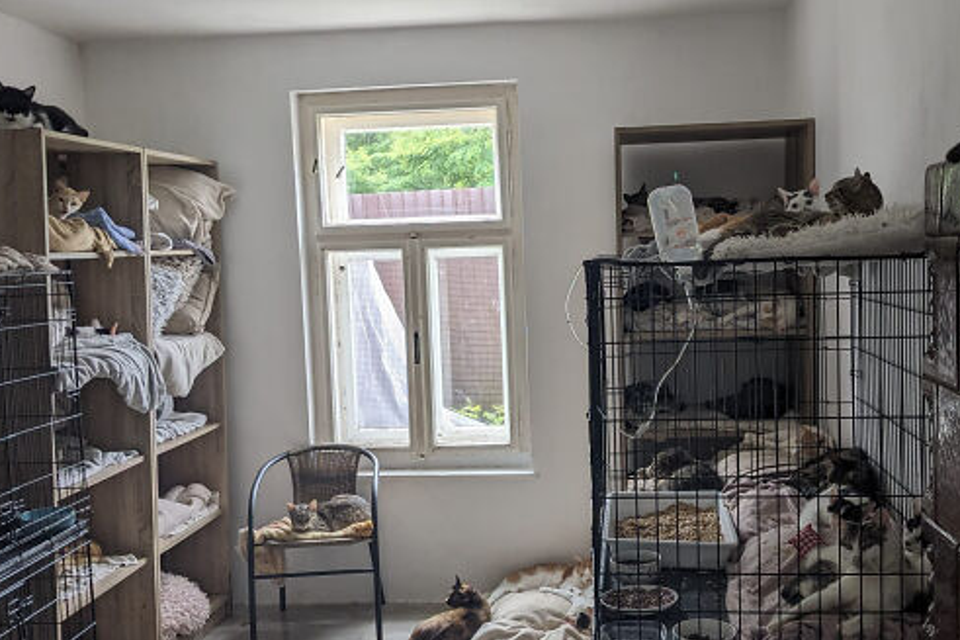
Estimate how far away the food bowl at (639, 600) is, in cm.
197.6
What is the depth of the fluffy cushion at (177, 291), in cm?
412.1
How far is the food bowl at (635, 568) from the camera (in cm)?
220.5
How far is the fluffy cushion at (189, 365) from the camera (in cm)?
415.6
